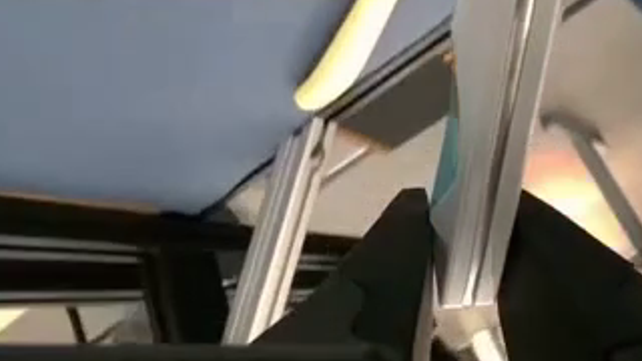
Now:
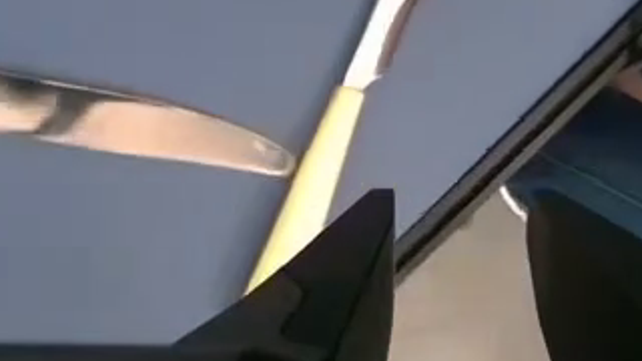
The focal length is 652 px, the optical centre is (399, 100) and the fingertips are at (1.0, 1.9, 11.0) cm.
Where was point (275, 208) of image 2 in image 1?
[336, 22]
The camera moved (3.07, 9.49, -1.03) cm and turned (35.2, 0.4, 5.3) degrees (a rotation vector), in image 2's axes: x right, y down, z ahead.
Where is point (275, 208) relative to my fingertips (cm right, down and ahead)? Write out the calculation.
In image 1: (336, 22)
Lens distortion: small
With the camera's turn undone = (336, 22) rotated by (-35.2, -0.4, -5.3) degrees = (336, 460)
Shift in y = 460 − 208 = 252 px
Pixels from centre = 460 − 100 = 360 px
Depth = (focal length × move down − pixels from centre × move ahead) / shift = (652 × 9.49 − 360 × (-1.03)) / 252 = (6187.48 − (-370.8)) / 252 = 6558.28 / 252 = 26.0 cm
Right of the camera = (x − centre x) × depth / focal length = (275 − 399) × 26.0 / 652 = -4.9 cm
Down from the camera = (y − centre y) × depth / focal length = (208 − 100) × 26.0 / 652 = 4.3 cm
From the fingertips = (right, down, depth) − fingertips = (-4.9, 4.3, 26.0) − (1.0, 1.9, 11.0) = (-5.9, 2.4, 15.0) cm
Between the fingers? no
